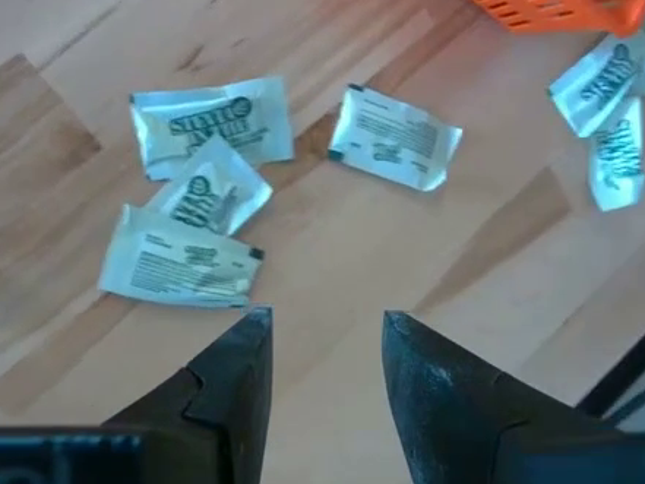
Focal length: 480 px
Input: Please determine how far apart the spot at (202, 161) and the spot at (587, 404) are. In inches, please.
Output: 10.5
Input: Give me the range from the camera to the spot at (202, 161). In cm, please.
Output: 19.3
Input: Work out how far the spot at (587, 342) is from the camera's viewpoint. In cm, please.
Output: 28.7
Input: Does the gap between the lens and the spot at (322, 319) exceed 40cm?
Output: No.
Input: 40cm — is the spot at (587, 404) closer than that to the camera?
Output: Yes.
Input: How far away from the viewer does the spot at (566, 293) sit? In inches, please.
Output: 10.9
